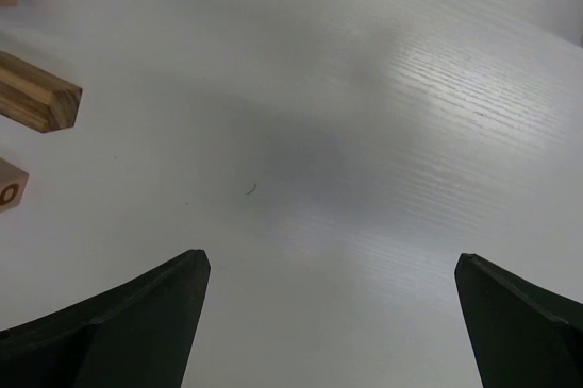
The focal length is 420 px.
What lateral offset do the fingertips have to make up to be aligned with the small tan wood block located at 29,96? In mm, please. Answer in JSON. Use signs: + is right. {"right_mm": -189}
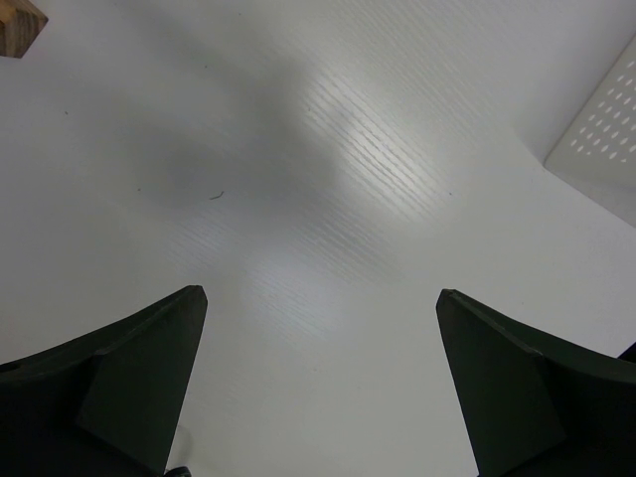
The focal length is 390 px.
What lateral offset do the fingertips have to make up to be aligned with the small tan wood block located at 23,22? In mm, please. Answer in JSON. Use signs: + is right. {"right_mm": -154}
